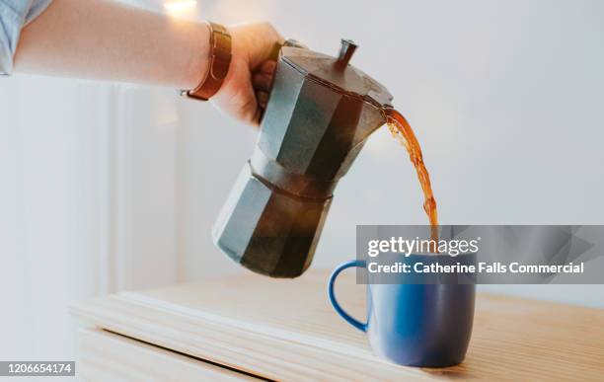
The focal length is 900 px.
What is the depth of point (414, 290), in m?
0.67
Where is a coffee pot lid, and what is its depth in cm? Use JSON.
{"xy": [337, 71], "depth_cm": 72.9}
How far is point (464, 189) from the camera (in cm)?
99.1
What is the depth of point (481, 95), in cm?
97.1
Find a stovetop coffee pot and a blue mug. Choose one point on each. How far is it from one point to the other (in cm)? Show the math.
Stovetop coffee pot: pixel (299, 160), depth ≈ 73.5 cm
Blue mug: pixel (415, 319), depth ≈ 67.5 cm
Difference across the image ≈ 15.0 cm
Depth difference = 73.5 - 67.5 = 6.0 cm
Distance = √(difference across the image² + depth difference²) = √(15.0² + 6.0²) = 16.2 cm
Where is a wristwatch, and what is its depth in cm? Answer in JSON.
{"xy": [214, 64], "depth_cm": 80.1}
